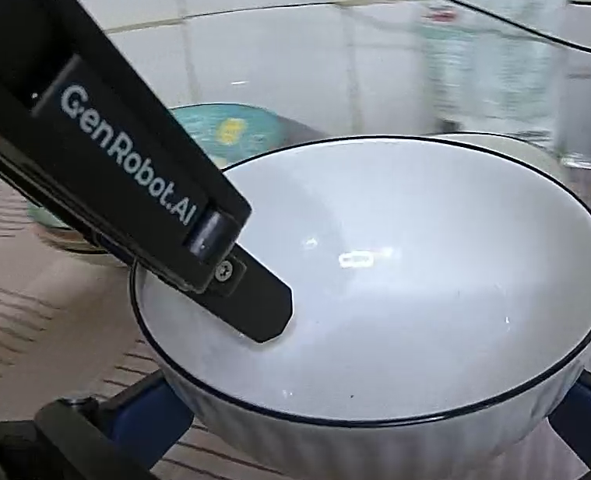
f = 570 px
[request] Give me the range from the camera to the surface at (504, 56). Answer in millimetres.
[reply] 346 millimetres
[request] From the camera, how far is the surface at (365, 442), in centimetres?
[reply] 8.8 centimetres
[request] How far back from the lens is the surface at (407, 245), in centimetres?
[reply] 17.0 centimetres
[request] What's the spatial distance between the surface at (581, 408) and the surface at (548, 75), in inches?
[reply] 11.8 inches
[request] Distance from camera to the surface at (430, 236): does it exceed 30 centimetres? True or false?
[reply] False
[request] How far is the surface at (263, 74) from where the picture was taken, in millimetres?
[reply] 478 millimetres
